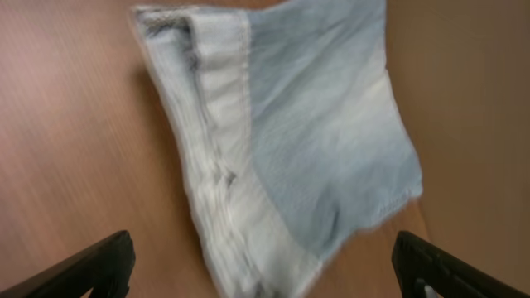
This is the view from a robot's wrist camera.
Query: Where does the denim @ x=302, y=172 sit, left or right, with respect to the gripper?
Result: Relative to the gripper, the denim @ x=302, y=172 is on the right.
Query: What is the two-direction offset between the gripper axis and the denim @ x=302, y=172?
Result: Aligning the claw with the denim @ x=302, y=172 in the tool frame takes 3.5cm to the right and 6.1cm down.
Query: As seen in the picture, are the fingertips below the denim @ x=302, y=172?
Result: Yes.
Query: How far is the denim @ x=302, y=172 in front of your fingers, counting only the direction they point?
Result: Measured along the approach axis, the fingertips are short of the denim @ x=302, y=172 by 15.1cm.
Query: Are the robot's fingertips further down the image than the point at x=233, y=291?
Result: No.
